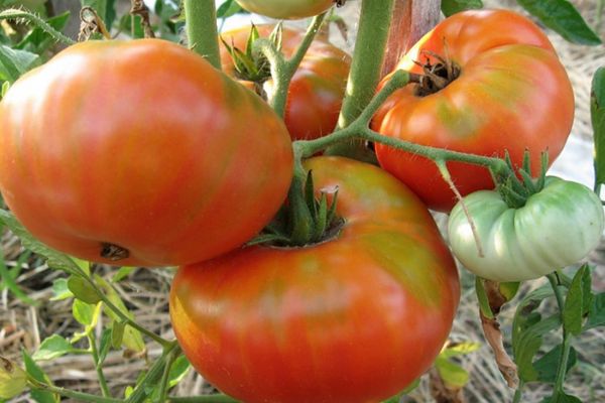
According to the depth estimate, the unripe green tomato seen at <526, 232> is 20.5 in from the camera.
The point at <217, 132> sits 19.4 in from the camera.
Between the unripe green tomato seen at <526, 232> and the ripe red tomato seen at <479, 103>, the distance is 3.0 in.
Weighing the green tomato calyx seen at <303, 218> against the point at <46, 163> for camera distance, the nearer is the point at <46, 163>.
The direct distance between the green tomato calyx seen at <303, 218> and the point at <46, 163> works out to 5.0 in.
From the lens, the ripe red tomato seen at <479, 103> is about 22.4 in away.
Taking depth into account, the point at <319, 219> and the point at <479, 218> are 2.9 in apart.
